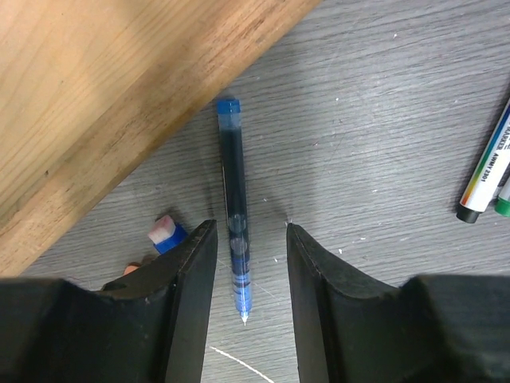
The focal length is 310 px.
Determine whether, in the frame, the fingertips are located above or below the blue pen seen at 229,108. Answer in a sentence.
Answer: The fingertips appear below the blue pen seen at 229,108 in the frame.
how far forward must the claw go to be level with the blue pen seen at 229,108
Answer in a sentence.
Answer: Projected onto the approach axis, the distance from the fingertips to the blue pen seen at 229,108 comes to 2.5 cm.
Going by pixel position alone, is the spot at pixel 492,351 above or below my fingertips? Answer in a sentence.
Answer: In the image, the spot at pixel 492,351 is below the fingertips.
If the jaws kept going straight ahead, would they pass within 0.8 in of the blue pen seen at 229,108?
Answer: Nope.
